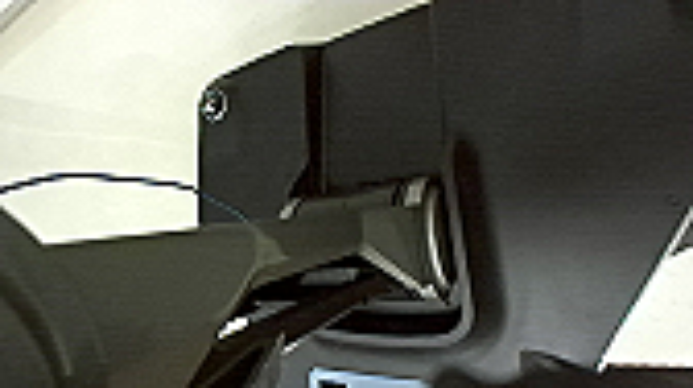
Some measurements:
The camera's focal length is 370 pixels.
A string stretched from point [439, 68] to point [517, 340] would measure 11.8 in.
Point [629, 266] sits 13.3 in from the camera.
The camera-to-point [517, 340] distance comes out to 14.2 in.
